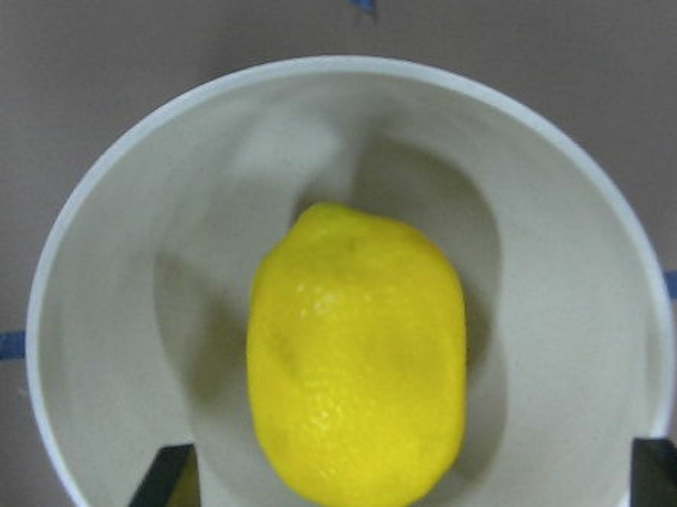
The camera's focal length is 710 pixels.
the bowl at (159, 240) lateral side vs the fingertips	Left.
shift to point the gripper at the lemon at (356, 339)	Left 12 millimeters, up 23 millimeters.
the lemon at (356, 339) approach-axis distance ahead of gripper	14 millimeters.
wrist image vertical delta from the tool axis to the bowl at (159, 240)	Up 42 millimeters.
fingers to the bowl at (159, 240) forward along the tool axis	46 millimeters.
